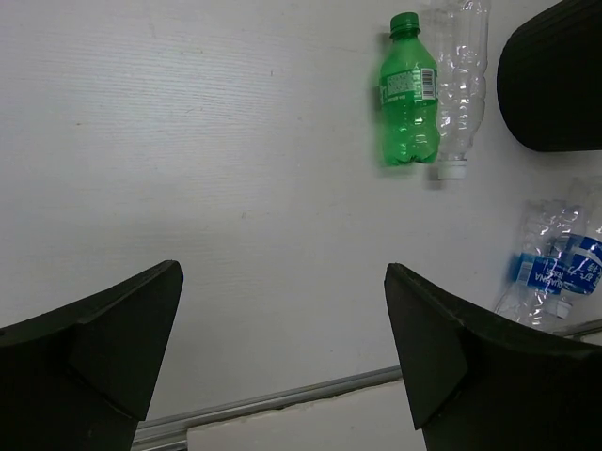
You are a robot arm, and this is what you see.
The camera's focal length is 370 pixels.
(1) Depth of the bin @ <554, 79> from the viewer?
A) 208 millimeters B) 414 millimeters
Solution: B
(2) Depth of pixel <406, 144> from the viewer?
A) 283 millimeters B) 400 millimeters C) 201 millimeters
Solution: B
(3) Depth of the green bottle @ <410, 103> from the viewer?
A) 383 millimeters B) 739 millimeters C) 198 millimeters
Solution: A
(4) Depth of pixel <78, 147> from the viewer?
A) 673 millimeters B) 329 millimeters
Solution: B
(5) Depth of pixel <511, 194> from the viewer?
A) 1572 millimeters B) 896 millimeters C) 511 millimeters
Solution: C
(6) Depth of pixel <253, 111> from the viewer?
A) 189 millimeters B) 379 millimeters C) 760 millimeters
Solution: B
